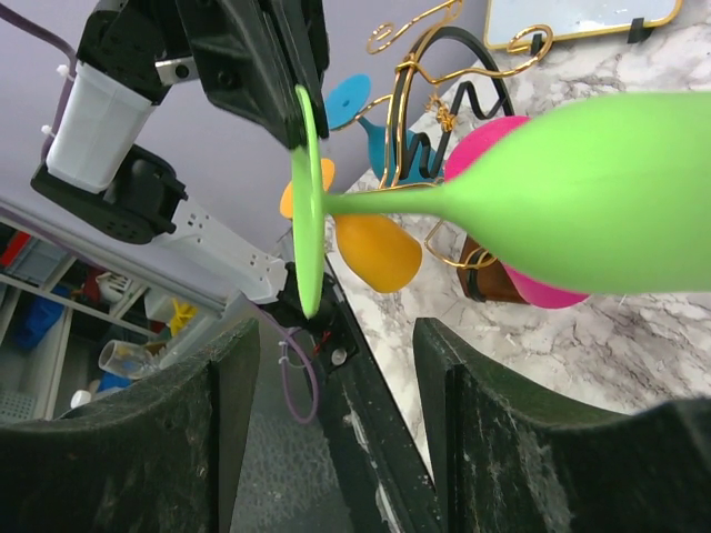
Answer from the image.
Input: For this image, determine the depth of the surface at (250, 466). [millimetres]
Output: 721 mm
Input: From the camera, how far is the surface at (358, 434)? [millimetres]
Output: 614 mm
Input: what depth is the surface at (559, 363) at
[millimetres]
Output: 484 mm
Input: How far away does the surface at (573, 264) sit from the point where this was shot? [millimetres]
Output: 159 mm
